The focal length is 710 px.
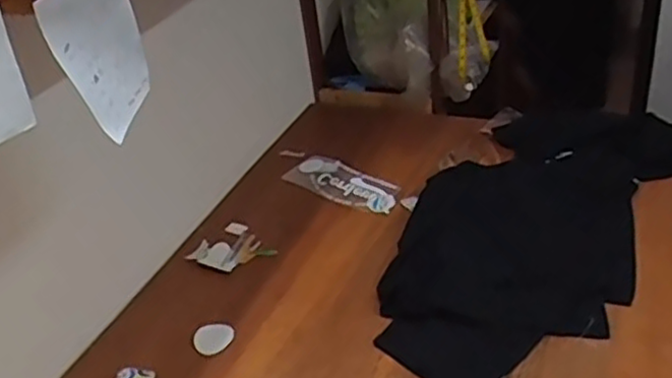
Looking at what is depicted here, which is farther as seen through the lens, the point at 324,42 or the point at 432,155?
the point at 324,42

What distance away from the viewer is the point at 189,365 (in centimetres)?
109.0

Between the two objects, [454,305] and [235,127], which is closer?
[454,305]

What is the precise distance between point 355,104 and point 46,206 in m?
0.815

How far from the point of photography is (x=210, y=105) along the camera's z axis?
1900 mm

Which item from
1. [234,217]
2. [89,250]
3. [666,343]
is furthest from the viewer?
[234,217]

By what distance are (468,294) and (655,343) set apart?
281mm

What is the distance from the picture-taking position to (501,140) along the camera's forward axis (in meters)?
1.536

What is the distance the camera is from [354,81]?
1.784 metres

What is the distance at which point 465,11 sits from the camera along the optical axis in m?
1.556

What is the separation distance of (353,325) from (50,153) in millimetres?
540

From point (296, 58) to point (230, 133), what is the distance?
300 millimetres

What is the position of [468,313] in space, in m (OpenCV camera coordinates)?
(0.206, 0.194, 1.109)

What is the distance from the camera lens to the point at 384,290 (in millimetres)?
1151

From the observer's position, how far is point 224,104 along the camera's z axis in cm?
190.0

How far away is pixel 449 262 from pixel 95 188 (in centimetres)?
59.0

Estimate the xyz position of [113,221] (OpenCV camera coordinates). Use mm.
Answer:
(-373, 54, 1198)

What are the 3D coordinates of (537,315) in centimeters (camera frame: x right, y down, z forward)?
(30.8, 19.3, 108.5)

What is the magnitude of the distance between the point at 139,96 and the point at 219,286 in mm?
575

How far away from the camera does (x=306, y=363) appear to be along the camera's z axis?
3.489 feet

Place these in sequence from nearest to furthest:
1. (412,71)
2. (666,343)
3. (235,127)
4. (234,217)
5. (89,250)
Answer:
(666,343), (89,250), (234,217), (412,71), (235,127)

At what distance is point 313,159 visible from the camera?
5.046 ft

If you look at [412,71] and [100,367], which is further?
[412,71]
